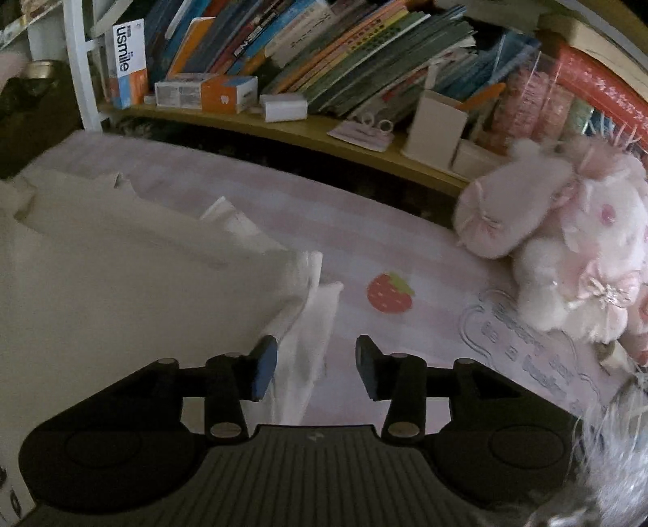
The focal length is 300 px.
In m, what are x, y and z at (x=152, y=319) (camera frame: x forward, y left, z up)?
(0.186, 0.111, -0.034)

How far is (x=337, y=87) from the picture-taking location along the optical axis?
30.8 centimetres

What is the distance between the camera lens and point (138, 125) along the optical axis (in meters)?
0.430

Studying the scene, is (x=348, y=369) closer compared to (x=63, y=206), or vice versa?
(x=348, y=369)

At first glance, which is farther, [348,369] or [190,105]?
[190,105]

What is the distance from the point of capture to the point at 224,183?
295 millimetres

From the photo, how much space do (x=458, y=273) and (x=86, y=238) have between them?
34.6 centimetres

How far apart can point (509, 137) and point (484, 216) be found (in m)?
0.104

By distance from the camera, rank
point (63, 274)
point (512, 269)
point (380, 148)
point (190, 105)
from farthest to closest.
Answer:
point (190, 105) → point (380, 148) → point (512, 269) → point (63, 274)

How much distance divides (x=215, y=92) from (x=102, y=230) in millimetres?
213

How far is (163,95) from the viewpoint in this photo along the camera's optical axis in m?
0.330

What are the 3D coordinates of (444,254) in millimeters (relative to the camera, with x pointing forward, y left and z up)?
(260, -120, 15)

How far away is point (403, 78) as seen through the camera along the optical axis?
27.3 cm

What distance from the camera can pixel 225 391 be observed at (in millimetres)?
70

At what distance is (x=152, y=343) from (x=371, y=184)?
11.26 inches

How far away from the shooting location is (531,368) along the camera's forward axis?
0.190 meters

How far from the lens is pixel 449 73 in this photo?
0.249m

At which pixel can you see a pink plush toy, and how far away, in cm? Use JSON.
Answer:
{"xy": [567, 243], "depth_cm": 17.4}
